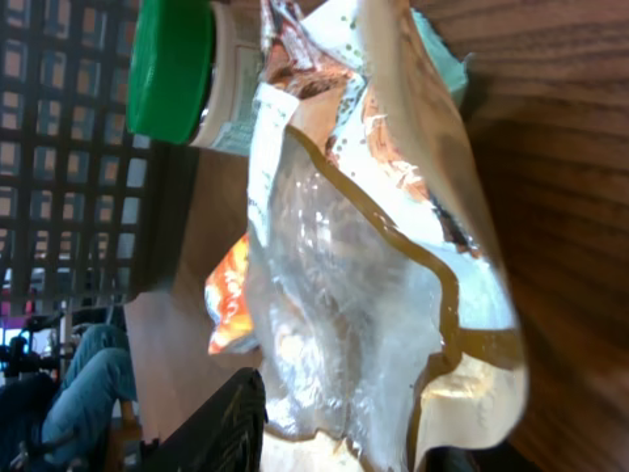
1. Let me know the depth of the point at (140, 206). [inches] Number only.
15.9
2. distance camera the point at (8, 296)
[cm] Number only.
38.1
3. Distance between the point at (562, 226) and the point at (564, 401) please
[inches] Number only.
1.7
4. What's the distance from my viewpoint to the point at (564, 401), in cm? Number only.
10.2
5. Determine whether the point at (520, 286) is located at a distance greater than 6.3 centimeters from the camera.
Yes.
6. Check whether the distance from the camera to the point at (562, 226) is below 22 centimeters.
Yes.
